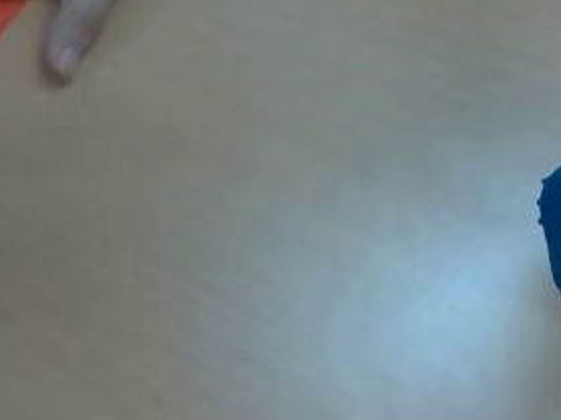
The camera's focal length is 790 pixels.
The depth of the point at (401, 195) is 350 mm.
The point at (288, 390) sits 309 mm from the camera.
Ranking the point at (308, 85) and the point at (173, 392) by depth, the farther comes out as the point at (308, 85).
